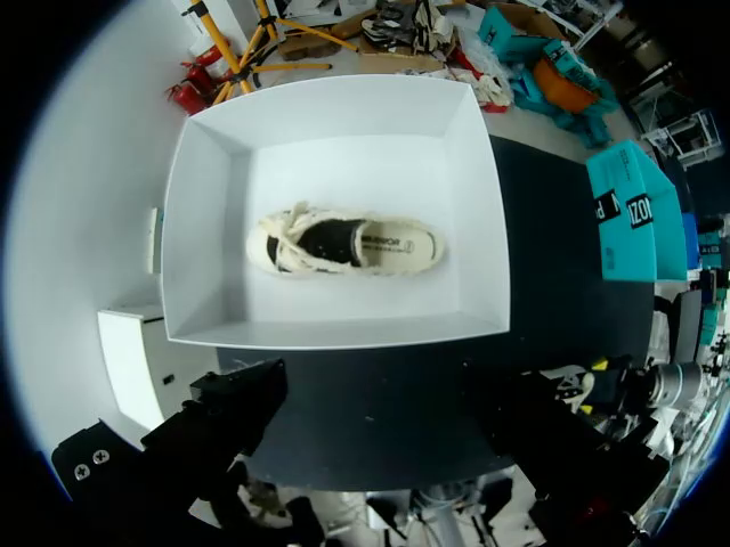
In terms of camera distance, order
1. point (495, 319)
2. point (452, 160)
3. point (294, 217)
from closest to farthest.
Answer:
1. point (495, 319)
2. point (294, 217)
3. point (452, 160)

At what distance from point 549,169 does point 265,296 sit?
57.5cm

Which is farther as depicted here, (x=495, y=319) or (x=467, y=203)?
(x=467, y=203)

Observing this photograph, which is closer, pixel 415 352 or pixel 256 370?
pixel 256 370

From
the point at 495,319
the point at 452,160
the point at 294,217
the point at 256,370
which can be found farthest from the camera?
the point at 452,160

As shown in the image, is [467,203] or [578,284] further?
[578,284]

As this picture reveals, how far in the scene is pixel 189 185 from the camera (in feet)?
0.785

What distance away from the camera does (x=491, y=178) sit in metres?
0.214

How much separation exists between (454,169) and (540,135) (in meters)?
1.591

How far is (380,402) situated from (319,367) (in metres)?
0.111

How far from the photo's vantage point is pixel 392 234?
1.042 ft

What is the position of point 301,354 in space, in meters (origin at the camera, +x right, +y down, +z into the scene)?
(-0.106, 0.114, 0.344)

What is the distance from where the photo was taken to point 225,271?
34.3 cm

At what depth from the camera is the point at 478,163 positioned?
0.234 meters

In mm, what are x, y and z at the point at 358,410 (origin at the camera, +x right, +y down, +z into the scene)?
(-20, 210, 346)

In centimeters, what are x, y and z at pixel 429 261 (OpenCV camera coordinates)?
(7.6, -2.4, 30.9)

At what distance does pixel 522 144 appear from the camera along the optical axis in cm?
34.9

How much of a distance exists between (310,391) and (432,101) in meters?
0.458

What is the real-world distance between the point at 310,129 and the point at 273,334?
0.300m

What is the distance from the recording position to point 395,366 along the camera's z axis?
13.63 inches

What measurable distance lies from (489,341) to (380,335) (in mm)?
216

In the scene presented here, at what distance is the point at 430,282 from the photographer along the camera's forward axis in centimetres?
34.5

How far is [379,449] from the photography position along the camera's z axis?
1.139ft
